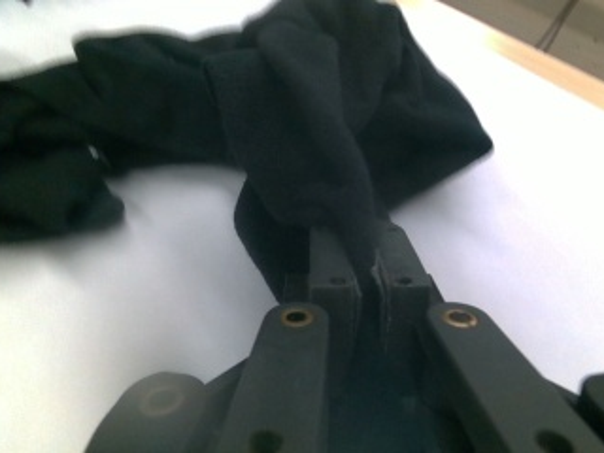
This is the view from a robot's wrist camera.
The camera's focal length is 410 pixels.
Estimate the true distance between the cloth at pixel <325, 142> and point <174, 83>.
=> About 13 cm
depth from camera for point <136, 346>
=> About 17 cm
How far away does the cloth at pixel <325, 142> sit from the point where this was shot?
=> About 11 cm
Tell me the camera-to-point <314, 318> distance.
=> About 7 cm
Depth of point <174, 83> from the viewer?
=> About 21 cm
